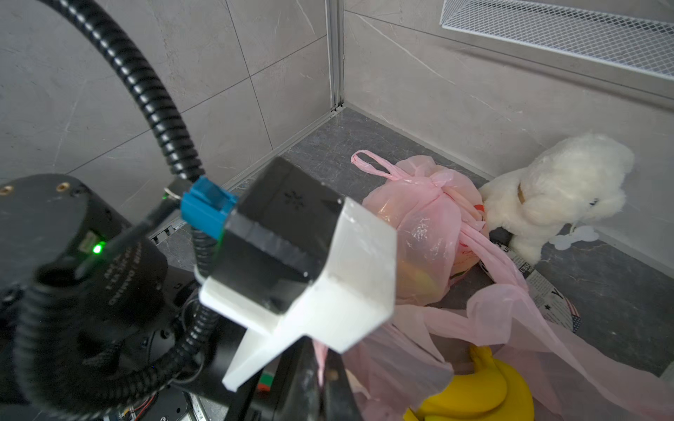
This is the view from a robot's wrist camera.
<question>Quick one: the printed paper at 539,288 or the white plush dog at 558,193, which is farther out from the camera? Reply in plain English.</question>
<answer>Comparing the printed paper at 539,288 and the white plush dog at 558,193, the more distant object is the printed paper.</answer>
<question>Quick one: pixel 506,119 or pixel 56,150, which is farther out from the camera? Reply in plain English.</question>
<answer>Comparing pixel 506,119 and pixel 56,150, the more distant object is pixel 506,119.</answer>
<question>Quick one: pixel 421,73 or pixel 169,43, which is farther out from the camera? Reply in plain English.</question>
<answer>Comparing pixel 421,73 and pixel 169,43, the more distant object is pixel 421,73.</answer>
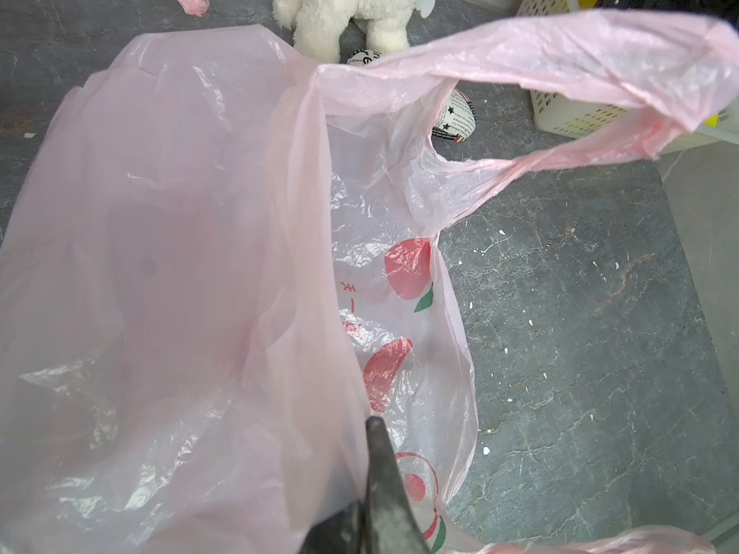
<question>Quick one: pixel 6,163 or pixel 626,473, which is farther out from the camera? Reply in plain English.</question>
<answer>Comparing pixel 6,163 and pixel 626,473, the more distant object is pixel 626,473.</answer>
<question>Quick one: pixel 23,21 or pixel 600,446, which is farther out from the camera? Reply in plain English.</question>
<answer>Comparing pixel 23,21 and pixel 600,446, the more distant object is pixel 600,446.</answer>
<question>Quick one: pixel 682,297 or pixel 474,488, which is farther out from the camera? Reply in plain English.</question>
<answer>Comparing pixel 682,297 and pixel 474,488, the more distant object is pixel 682,297.</answer>
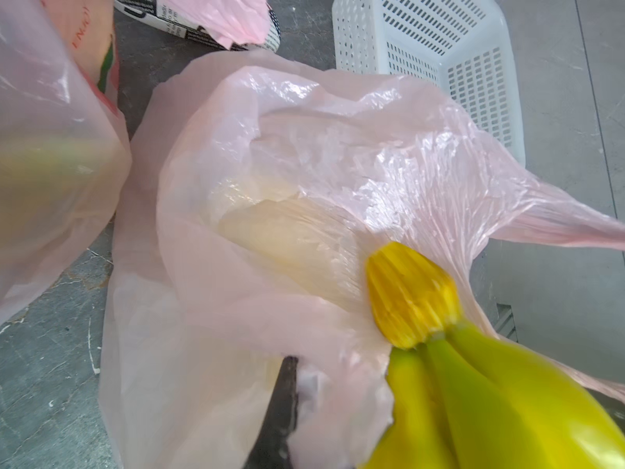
<question>Quick one: pixel 452,52 or pixel 36,142, which is farther out from the camera? Reply in plain English.</question>
<answer>Comparing pixel 452,52 and pixel 36,142, the more distant object is pixel 452,52.</answer>
<question>Quick one: pixel 479,183 or pixel 365,61, which is farther out from the camera? Reply in plain English.</question>
<answer>Comparing pixel 479,183 and pixel 365,61, the more distant object is pixel 365,61.</answer>
<question>Quick one: pixel 594,342 or pixel 95,243, which is farther out from the camera? Reply in plain English.</question>
<answer>Comparing pixel 594,342 and pixel 95,243, the more distant object is pixel 594,342.</answer>
